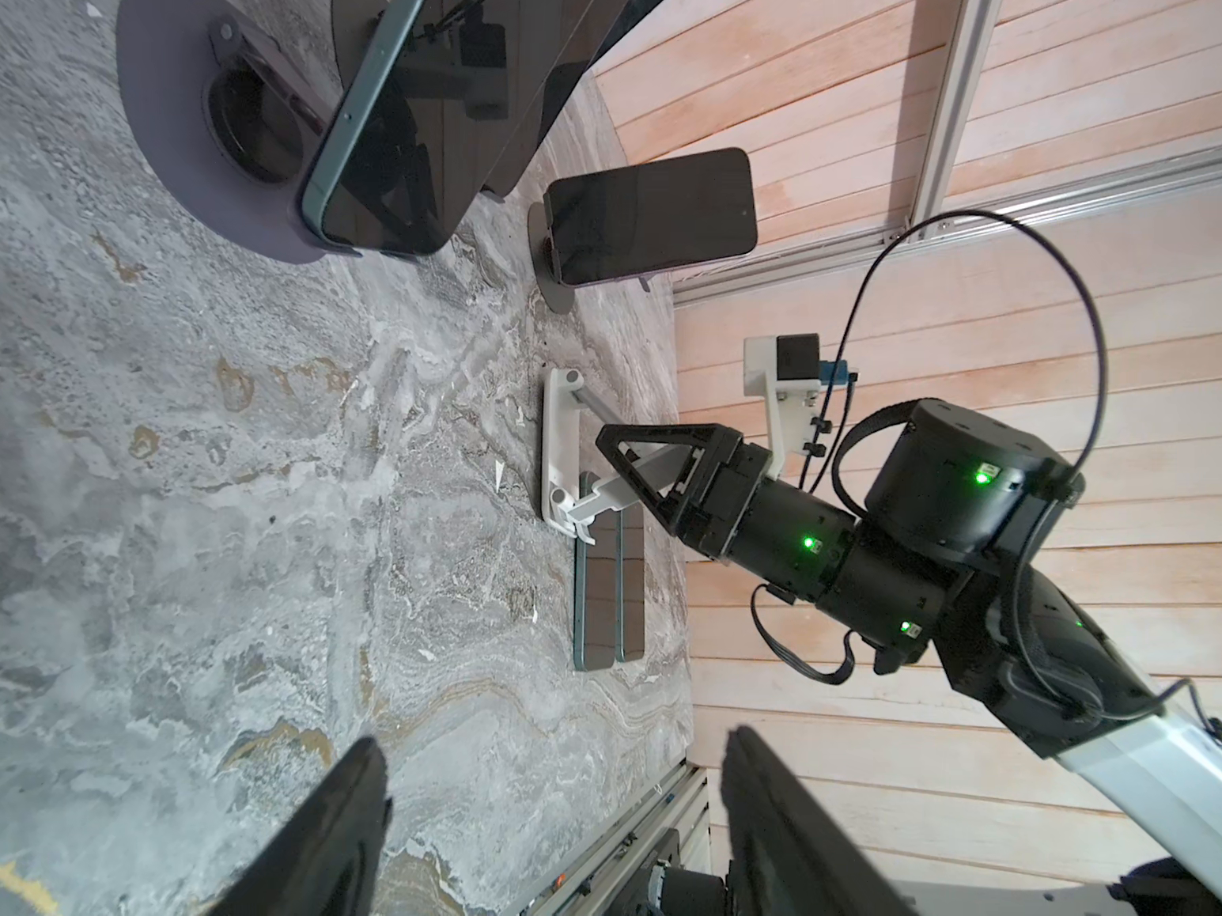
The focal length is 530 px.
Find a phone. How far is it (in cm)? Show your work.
Location: (656, 215)
Endpoints: (550, 236), (753, 197)
Apparent size = √((753 - 550)² + (236 - 197)²) = 207 px
Actual size ≈ 14.7 cm
Depth = focal length · actual size / apparent size = 530 · 14.7 / 207 = 37.6 cm
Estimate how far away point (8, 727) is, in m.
0.12
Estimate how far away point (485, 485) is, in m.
0.31
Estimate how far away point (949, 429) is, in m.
0.26
